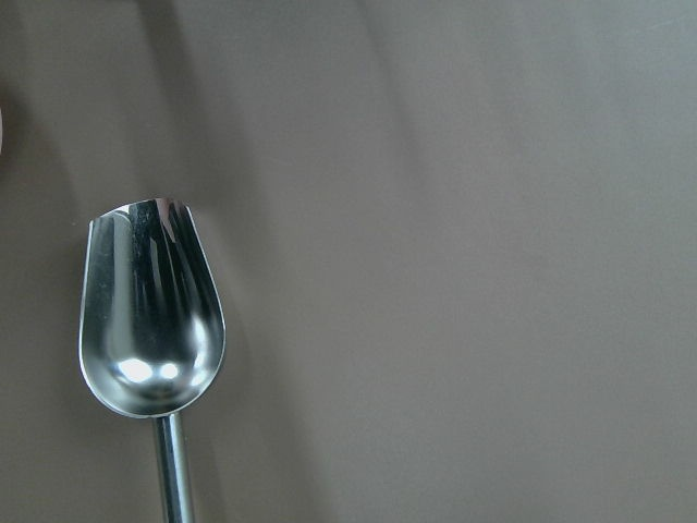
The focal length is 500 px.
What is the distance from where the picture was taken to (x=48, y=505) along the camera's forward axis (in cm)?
37.4

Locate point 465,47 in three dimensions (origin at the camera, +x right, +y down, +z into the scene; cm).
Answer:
(8.2, -15.2, 35.9)

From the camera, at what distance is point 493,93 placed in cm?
36.0

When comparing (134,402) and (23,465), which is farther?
(23,465)

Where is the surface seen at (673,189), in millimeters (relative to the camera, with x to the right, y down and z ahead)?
(232, -51, 361)

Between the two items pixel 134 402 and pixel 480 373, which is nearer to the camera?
pixel 134 402

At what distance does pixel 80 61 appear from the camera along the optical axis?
363 millimetres

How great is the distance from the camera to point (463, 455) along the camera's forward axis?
370 mm

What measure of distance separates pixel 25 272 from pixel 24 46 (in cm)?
16.5

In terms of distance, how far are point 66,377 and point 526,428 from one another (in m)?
0.340

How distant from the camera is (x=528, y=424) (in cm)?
36.8

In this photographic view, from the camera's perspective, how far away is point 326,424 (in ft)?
1.214

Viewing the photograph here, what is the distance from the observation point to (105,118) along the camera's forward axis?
0.364 metres

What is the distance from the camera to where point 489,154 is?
362mm

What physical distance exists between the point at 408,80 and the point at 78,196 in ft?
0.832

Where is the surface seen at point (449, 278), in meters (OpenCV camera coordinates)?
(0.072, 0.013, 0.365)

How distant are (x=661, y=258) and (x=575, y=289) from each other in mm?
65

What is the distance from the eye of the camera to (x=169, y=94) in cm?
36.3

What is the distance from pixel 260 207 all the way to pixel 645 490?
35.0 cm

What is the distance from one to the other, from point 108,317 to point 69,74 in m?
0.179

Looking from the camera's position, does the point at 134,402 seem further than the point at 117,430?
No
